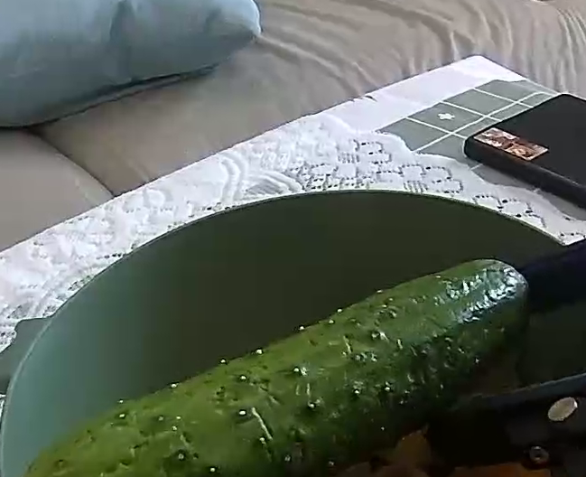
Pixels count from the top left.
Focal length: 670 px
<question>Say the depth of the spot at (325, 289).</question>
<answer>about 27.1 centimetres</answer>
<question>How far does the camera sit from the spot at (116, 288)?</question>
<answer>about 23.5 centimetres</answer>
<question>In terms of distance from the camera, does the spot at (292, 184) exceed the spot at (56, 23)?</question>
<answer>nope</answer>
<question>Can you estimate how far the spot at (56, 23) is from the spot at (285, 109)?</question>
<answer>about 23.4 centimetres</answer>
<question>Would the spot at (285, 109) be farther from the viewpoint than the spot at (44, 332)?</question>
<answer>yep</answer>
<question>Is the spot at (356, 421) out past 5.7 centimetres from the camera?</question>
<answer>yep</answer>
